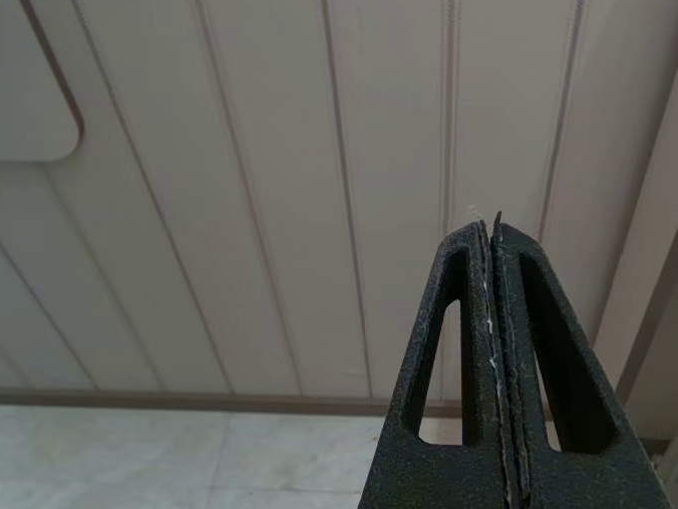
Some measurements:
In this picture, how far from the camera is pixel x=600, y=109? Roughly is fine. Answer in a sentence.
That's 26 inches.
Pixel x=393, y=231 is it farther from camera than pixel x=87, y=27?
Yes
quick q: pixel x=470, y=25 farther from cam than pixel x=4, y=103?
No
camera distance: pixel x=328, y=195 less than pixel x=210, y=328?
Yes
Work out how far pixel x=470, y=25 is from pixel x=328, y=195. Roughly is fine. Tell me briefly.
~11 inches
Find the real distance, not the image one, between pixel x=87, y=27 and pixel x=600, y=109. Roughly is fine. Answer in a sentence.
I'd say 21 inches.
